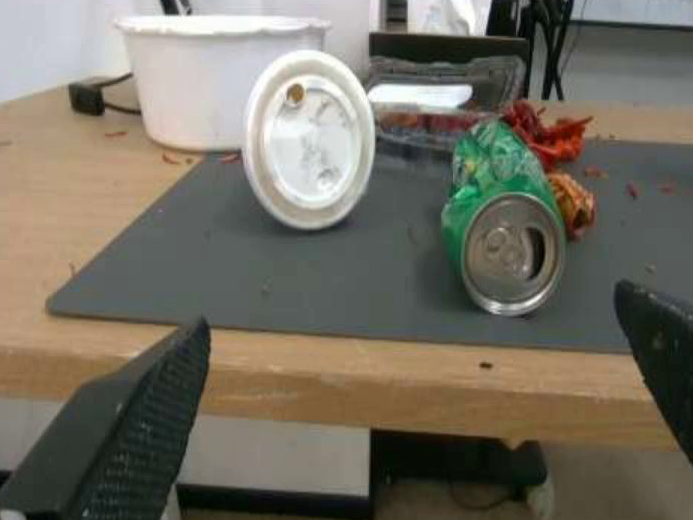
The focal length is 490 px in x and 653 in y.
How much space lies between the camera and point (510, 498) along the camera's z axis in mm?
1193

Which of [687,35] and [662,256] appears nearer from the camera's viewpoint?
[662,256]

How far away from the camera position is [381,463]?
122.3 centimetres

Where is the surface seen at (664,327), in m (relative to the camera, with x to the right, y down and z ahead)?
(0.064, 0.010, 0.095)

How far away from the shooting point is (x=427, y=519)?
1.15 meters

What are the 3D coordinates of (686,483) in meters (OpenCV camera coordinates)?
(0.898, 0.443, 1.226)

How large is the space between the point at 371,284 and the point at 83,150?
0.38 meters

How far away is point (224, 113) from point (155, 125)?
0.08m

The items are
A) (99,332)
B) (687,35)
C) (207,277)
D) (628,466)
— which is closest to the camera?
(99,332)

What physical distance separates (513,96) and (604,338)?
317 mm

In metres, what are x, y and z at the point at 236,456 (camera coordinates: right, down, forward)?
(-0.258, 0.348, 1.151)

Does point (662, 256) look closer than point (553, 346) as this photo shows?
No

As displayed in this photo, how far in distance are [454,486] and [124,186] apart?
1039 mm

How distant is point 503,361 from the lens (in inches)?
9.13

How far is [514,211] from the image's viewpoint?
245 millimetres

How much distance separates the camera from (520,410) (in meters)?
0.22

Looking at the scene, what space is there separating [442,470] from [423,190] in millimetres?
906

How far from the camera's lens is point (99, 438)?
0.08 meters

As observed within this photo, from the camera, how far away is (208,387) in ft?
0.77

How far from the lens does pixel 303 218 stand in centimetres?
34.0

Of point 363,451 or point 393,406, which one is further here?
point 363,451

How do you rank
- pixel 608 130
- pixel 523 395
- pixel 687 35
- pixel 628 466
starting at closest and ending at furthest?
1. pixel 523 395
2. pixel 608 130
3. pixel 628 466
4. pixel 687 35

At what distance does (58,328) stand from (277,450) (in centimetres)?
92.8
